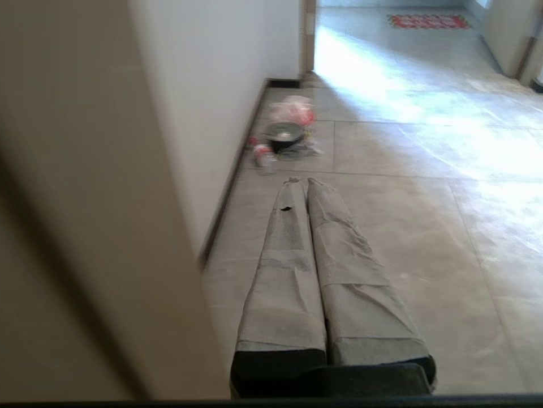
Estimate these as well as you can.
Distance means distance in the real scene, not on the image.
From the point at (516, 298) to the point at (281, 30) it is 153 cm.
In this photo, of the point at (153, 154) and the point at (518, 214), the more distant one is the point at (518, 214).
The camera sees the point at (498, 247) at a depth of 106 cm.
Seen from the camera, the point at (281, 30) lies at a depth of 183 cm.
